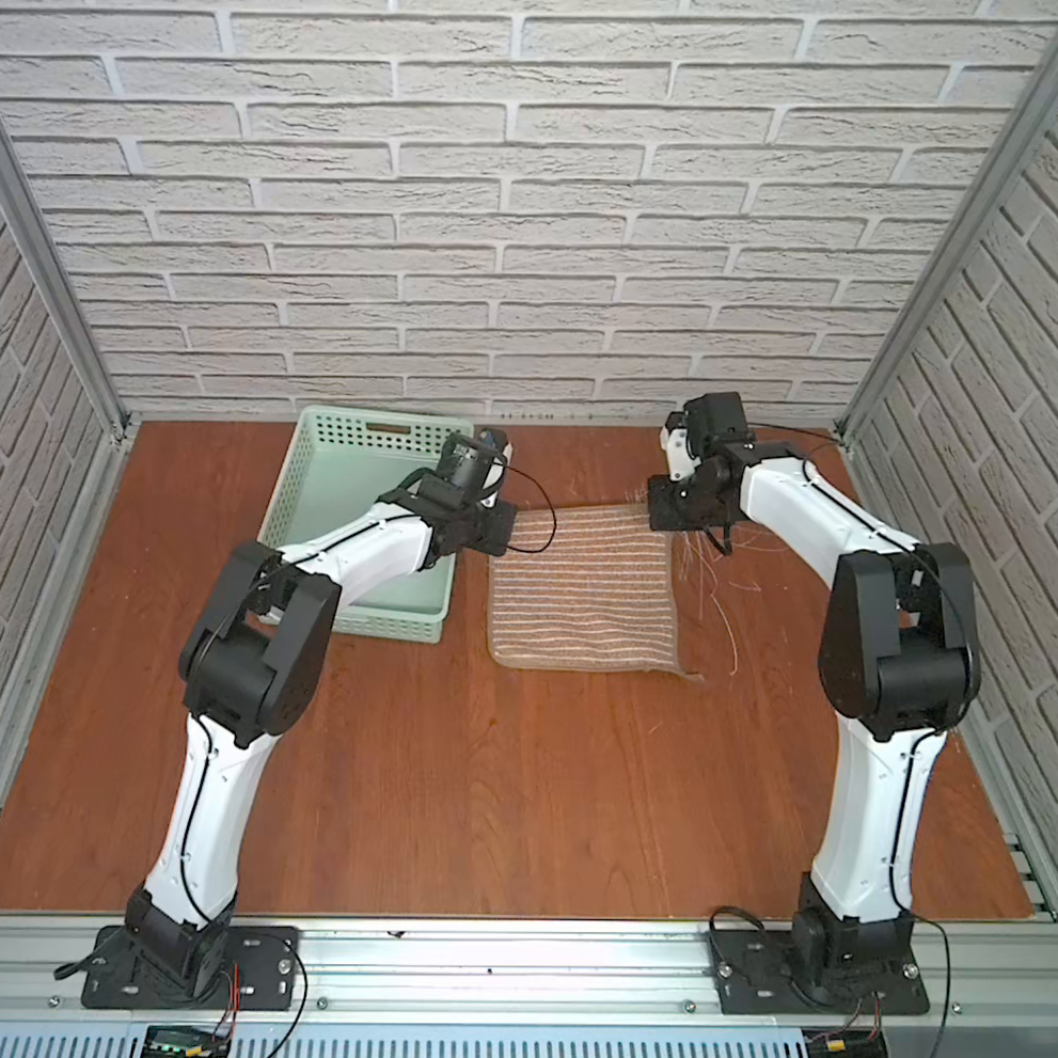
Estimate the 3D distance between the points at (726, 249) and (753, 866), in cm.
76.0
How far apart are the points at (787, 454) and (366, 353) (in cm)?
64.2
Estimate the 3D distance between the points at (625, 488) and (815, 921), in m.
0.61
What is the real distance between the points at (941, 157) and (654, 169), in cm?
34.3
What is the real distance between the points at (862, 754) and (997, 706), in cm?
49.9
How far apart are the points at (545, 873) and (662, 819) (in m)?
0.15
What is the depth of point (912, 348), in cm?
111.5
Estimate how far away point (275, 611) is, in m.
0.62
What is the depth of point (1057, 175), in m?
0.86
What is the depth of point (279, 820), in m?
0.85
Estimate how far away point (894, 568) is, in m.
0.56
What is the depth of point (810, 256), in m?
1.04
